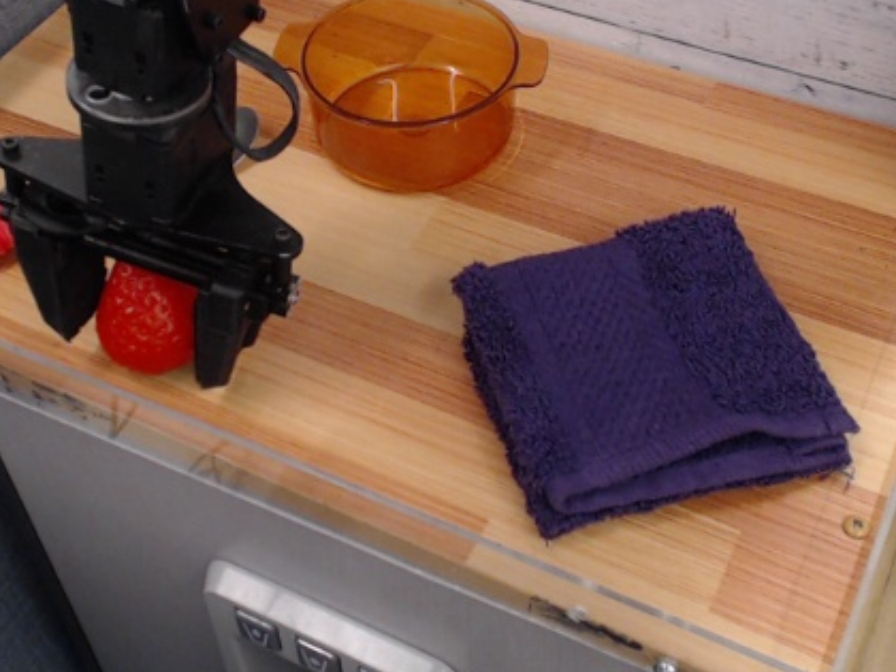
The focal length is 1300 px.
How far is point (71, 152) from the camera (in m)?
0.405
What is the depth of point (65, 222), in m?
0.408
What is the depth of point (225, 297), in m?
0.391
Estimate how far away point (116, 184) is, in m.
0.379
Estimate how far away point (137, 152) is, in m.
0.368
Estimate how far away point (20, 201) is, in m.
0.412
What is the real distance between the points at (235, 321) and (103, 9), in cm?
10.6
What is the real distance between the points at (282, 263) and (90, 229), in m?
0.065
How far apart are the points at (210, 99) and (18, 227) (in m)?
0.076
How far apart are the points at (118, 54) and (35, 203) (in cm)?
8.1
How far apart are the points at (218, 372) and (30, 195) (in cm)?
8.1
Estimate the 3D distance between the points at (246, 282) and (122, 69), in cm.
7.8
